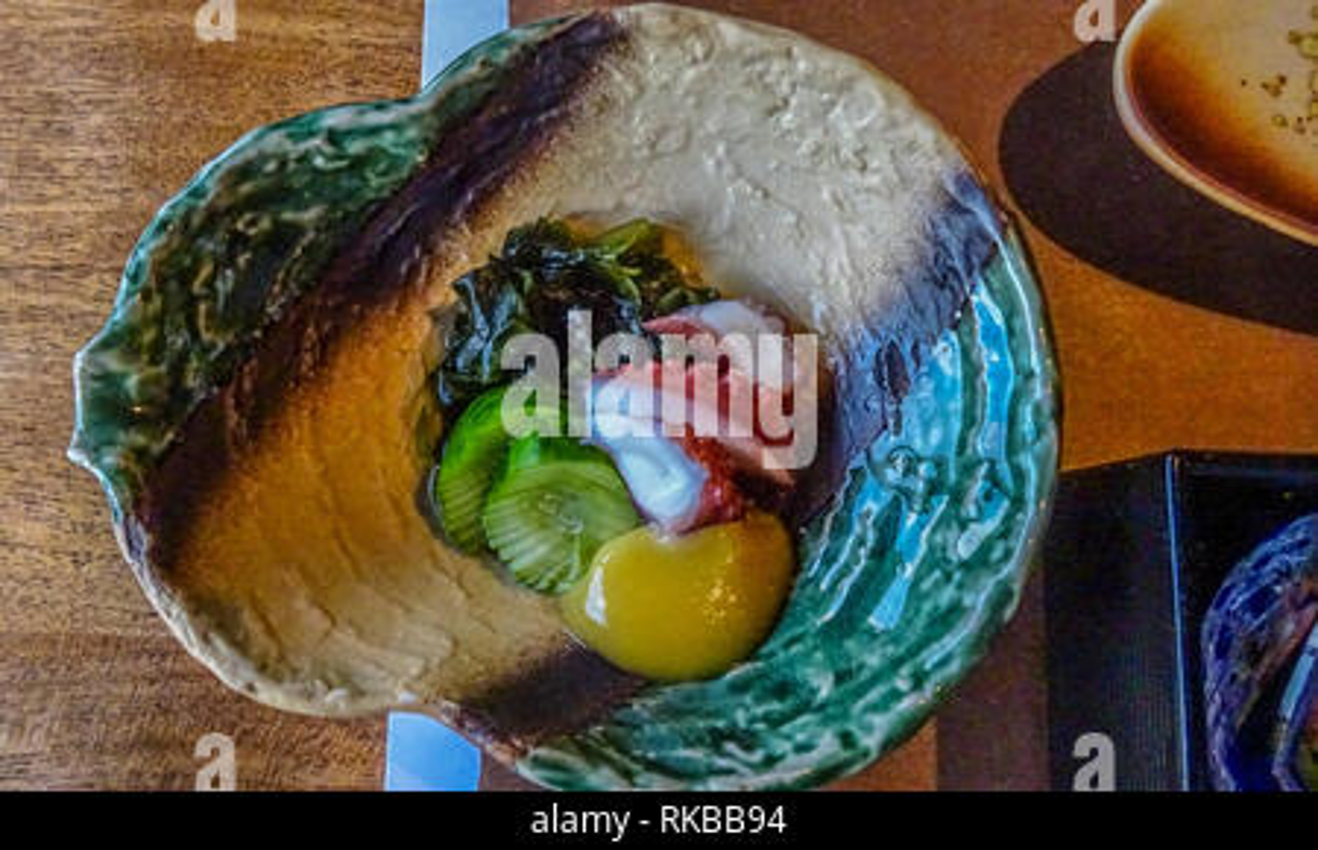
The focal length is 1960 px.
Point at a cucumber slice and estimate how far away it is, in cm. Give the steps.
Position in the image: (473, 467)
Opposite edges: (452, 540), (499, 388)
Span in the image = √((499 - 452)² + (540 - 388)²) = 159 px
True span ≈ 2.9 cm
Depth = focal length · true span / span in the image = 1960 · 2.9 / 159 = 35.7 cm
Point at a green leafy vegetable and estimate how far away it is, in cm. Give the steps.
Position in the image: (557, 291)
Opposite edges: (446, 341), (663, 256)
Span in the image = √((663 - 446)² + (341 - 256)²) = 233 px
True span ≈ 4.3 cm
Depth = focal length · true span / span in the image = 1960 · 4.3 / 233 = 36.2 cm
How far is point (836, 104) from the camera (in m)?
0.35
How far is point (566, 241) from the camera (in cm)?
36.4
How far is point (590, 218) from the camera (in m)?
0.37
